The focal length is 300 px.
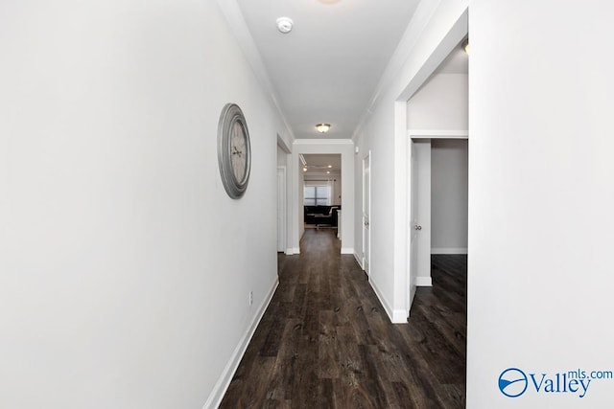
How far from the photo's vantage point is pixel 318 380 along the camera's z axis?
6.74ft

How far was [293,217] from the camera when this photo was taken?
6652 millimetres

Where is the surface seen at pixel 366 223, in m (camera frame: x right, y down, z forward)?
(0.97, 0.32, 4.97)

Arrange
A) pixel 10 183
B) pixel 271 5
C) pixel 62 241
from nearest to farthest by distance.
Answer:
pixel 10 183, pixel 62 241, pixel 271 5

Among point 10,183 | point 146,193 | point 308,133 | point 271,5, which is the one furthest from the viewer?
point 308,133

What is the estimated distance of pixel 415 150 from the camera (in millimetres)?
3816

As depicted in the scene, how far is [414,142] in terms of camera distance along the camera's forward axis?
3.95 m

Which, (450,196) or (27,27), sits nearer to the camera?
(27,27)

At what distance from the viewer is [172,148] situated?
1309 millimetres

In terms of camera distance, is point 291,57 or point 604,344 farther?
point 291,57

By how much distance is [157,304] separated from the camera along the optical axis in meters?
1.19

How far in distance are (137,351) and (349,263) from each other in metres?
4.84

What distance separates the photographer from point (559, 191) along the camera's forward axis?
0.93 m

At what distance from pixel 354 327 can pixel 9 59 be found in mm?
2945

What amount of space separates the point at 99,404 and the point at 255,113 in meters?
2.49

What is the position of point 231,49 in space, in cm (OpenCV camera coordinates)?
(-53, -110, 213)

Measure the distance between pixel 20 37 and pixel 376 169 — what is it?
3659 millimetres

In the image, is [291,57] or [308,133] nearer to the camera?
[291,57]

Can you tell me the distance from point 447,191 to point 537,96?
19.2 ft

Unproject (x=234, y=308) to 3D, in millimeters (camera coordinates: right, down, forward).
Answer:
(-530, 765, 2203)

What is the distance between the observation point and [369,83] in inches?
134

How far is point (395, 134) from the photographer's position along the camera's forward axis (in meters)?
2.97

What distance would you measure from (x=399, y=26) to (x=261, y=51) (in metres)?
1.15
